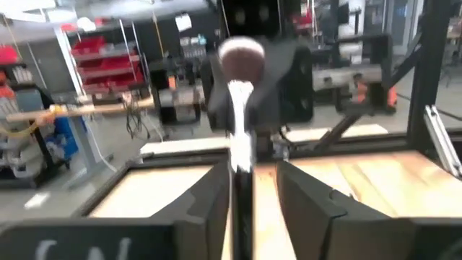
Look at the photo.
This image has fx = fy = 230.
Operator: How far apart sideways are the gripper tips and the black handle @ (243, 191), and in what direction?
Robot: Left: 0.6 cm.
